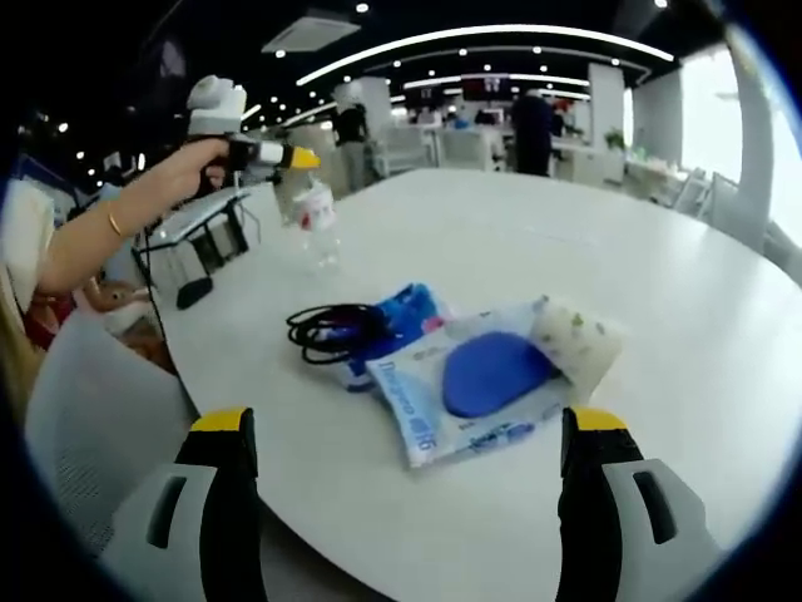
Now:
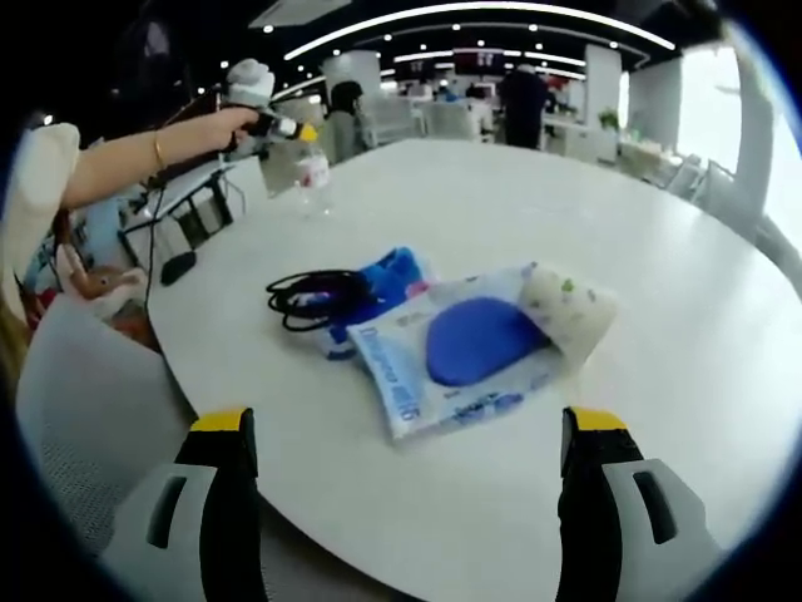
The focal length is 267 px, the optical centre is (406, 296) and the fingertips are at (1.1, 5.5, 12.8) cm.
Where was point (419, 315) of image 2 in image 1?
[435, 350]
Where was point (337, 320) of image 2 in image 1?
[356, 354]
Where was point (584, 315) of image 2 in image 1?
[592, 348]
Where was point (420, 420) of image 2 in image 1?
[436, 450]
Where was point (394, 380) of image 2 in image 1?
[411, 412]
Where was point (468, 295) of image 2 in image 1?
[482, 330]
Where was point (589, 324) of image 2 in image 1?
[597, 356]
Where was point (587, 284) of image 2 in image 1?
[595, 317]
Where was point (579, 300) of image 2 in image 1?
[588, 334]
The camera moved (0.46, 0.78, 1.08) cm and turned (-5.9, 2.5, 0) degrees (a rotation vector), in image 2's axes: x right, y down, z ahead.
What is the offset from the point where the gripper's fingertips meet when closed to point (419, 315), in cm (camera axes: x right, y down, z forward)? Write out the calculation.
Same point in image 1: (435, 350)
Lens distortion: small
Without the rotation = (435, 350) rotated by (5.9, -2.5, 0) degrees = (423, 322)
Parallax in y = 322 - 315 = 7 px, too small to triangulate
Depth ≈ 24.0 cm
Right of the camera = (x - centre x) * depth / focal length = (419 - 406) * 24.0 / 267 = 1.2 cm
Down from the camera = (y - centre y) * depth / focal length = (315 - 296) * 24.0 / 267 = 1.7 cm
From the fingertips = (right, down, depth) - fingertips = (1.2, 1.7, 24.0) - (1.1, 5.5, 12.8) = (0.1, -3.8, 11.2) cm
Would the fingertips close on that exact spot? no
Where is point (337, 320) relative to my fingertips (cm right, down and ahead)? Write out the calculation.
Same point in image 1: (356, 354)
Lens distortion: small
Without the rotation = (356, 354) rotated by (5.9, -2.5, 0) degrees = (345, 326)
Parallax in x = 345 - 337 = 8 px, too small to triangulate
Depth ≈ 23.8 cm
Right of the camera ≈ -6.3 cm
Down from the camera ≈ 2.2 cm
From the fingertips = (right, down, depth) - fingertips = (-6.3, 2.2, 23.8) - (1.1, 5.5, 12.8) = (-7.4, -3.3, 11.0) cm
Would the fingertips close on that exact spot? no
